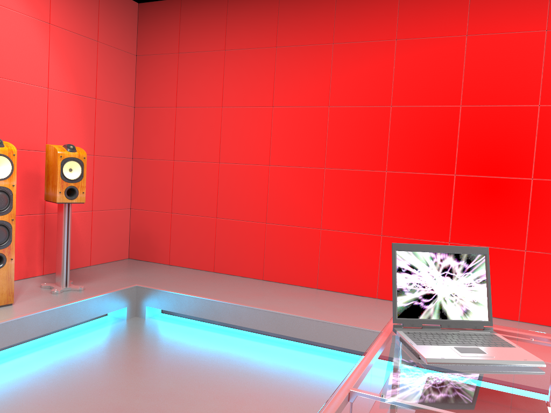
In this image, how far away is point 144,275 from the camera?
161 inches

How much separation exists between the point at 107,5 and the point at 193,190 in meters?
1.81

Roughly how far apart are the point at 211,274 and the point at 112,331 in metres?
1.10

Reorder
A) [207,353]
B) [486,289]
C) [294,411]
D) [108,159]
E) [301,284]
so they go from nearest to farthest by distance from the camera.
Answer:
[486,289] → [294,411] → [207,353] → [301,284] → [108,159]

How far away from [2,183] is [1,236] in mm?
328

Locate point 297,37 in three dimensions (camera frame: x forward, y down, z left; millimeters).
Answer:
(3948, -1396, -180)

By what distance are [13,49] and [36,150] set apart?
75 centimetres

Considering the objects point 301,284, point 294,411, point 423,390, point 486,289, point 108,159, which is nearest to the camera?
point 423,390

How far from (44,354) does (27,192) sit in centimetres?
137

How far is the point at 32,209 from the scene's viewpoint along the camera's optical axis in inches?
147

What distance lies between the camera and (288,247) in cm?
405

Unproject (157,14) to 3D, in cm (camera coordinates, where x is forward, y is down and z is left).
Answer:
(452, -182, 111)

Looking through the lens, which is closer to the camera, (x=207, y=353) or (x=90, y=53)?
(x=207, y=353)

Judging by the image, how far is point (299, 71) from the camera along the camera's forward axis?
395 cm

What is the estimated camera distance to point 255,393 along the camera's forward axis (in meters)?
2.56

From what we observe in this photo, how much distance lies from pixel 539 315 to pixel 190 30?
3681mm

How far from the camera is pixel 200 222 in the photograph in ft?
14.5

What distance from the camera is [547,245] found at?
3251 millimetres

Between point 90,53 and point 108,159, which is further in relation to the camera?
point 108,159

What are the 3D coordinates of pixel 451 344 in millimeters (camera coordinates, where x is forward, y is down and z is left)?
(1404, 408, -518)

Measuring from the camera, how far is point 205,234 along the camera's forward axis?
173 inches

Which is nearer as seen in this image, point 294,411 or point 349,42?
point 294,411

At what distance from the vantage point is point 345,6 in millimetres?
3773
